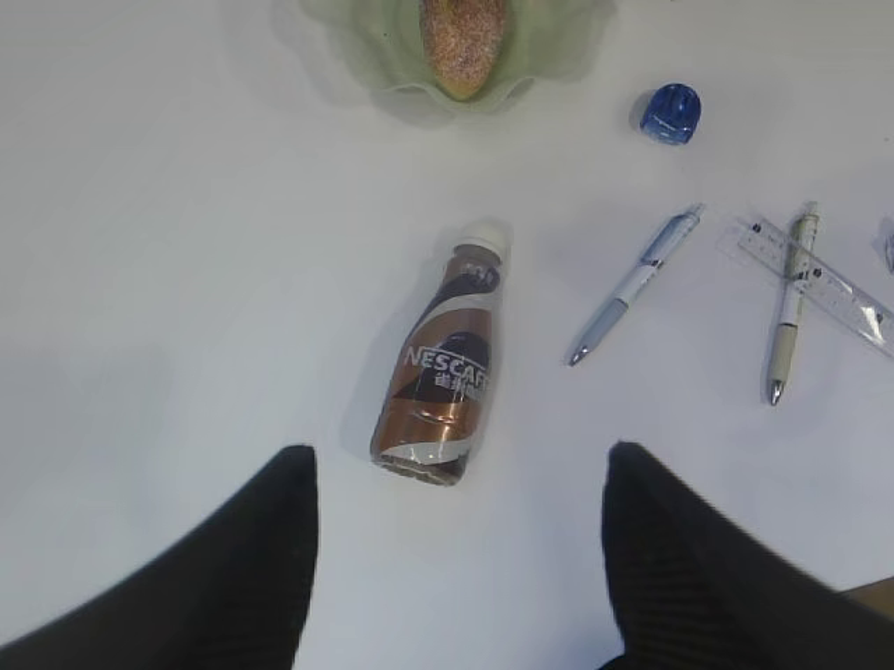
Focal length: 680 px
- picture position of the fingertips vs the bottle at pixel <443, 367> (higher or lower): lower
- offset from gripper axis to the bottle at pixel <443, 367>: left by 7 mm, then down by 99 mm
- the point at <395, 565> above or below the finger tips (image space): below
